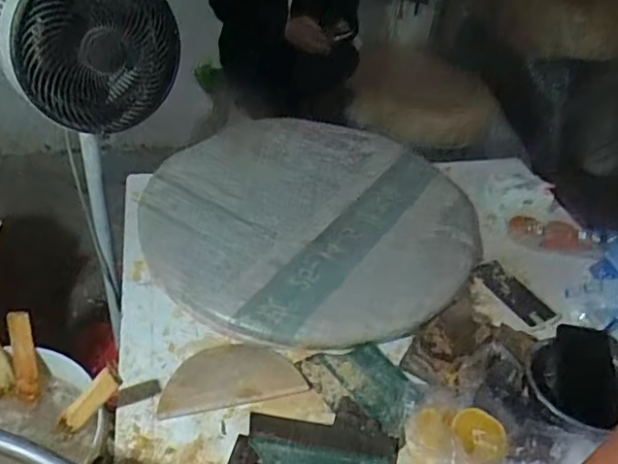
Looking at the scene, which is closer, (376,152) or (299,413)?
(299,413)

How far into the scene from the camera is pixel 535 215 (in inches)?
46.94

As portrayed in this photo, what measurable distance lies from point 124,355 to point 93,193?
1.764 feet

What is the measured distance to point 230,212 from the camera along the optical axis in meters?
1.09

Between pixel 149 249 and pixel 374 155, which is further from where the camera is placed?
pixel 374 155

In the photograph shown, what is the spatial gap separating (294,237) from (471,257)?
34.7cm

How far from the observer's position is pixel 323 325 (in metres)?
0.89

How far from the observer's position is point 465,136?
2.11 meters

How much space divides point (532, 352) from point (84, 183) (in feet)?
3.25

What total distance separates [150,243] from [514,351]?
2.110ft

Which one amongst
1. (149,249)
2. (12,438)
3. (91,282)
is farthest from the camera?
(91,282)

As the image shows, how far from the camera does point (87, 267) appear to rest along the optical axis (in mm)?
1814

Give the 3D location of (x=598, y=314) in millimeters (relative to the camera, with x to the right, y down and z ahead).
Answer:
(489, 140, 938)

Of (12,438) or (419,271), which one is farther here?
(419,271)

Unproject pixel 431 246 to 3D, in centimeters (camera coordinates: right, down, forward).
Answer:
(23.5, 2.7, 106.8)

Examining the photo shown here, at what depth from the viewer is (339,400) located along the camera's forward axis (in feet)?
2.64

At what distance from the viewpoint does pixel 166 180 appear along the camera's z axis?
1.16 metres

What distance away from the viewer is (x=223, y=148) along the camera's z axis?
1270mm

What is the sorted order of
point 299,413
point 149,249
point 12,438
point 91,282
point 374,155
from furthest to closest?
point 91,282
point 374,155
point 149,249
point 299,413
point 12,438

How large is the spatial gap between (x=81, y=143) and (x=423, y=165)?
75.7cm

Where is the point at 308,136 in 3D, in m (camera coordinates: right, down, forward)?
(-0.002, -0.223, 1.294)

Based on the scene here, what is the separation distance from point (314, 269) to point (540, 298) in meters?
0.42

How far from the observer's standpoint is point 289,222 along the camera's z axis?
1.07 metres
